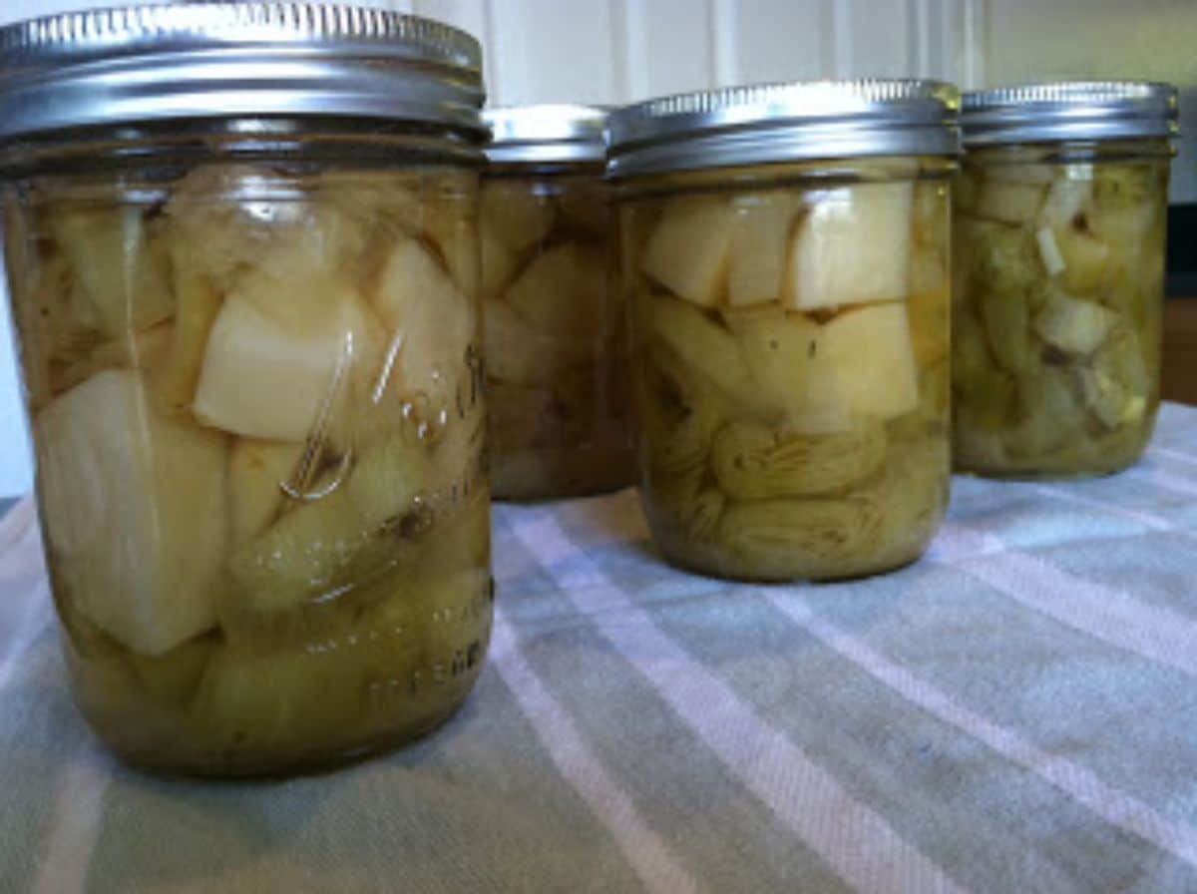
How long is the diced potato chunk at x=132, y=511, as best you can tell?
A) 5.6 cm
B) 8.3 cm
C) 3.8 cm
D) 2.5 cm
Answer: A
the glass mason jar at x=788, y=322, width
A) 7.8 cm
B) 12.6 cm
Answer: A
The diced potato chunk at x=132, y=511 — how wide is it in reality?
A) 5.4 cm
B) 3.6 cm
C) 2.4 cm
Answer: B
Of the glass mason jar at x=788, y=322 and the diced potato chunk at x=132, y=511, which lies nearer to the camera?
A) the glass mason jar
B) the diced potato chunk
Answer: B
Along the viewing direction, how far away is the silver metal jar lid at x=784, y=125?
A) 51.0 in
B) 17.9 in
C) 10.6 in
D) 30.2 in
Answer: B
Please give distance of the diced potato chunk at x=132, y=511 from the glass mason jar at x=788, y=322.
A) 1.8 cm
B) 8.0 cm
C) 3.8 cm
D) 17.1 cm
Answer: D
